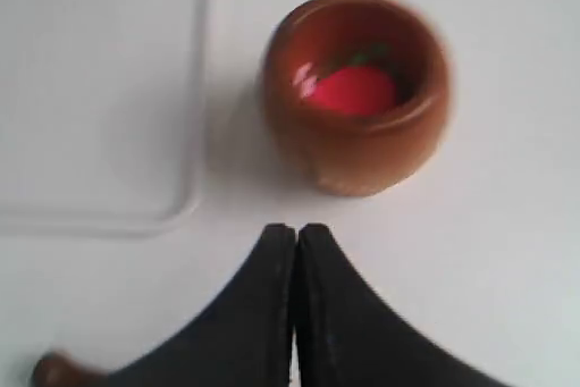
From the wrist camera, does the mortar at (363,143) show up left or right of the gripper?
I'm going with right.

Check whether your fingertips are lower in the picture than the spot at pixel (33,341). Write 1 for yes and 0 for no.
0.

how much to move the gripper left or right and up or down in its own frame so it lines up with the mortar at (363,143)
It's 3.6 cm to the right and 2.1 cm down in the gripper's frame.

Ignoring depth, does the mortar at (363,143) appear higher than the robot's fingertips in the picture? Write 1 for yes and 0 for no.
1.

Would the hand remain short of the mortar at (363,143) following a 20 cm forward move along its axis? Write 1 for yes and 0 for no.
0

